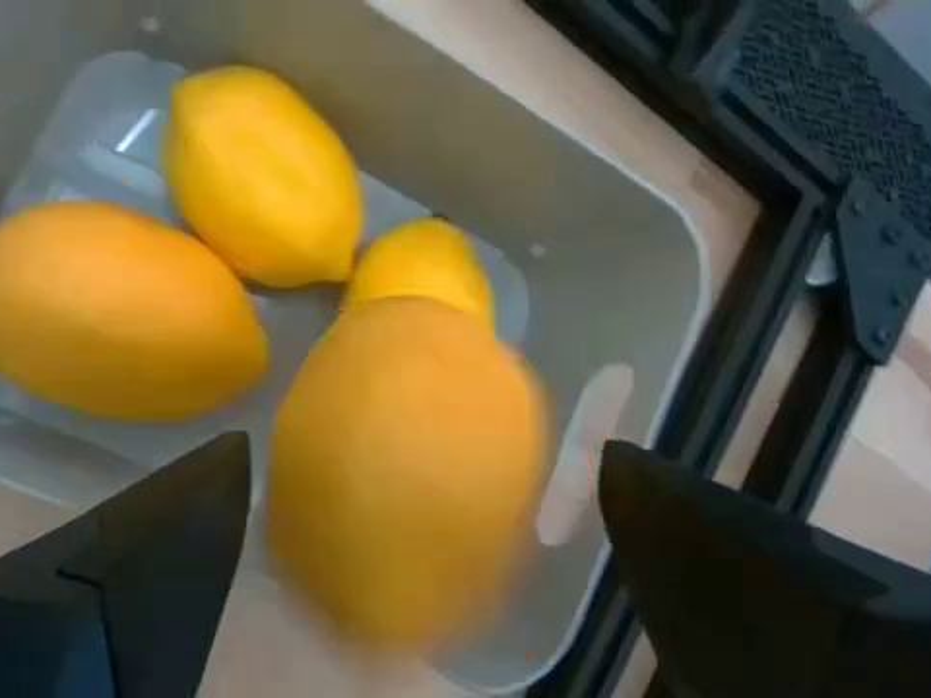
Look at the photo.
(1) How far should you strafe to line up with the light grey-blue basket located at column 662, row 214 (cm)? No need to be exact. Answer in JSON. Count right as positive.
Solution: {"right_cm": 7}
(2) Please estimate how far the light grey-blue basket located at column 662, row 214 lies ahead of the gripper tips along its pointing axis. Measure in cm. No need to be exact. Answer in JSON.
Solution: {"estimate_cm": 8}
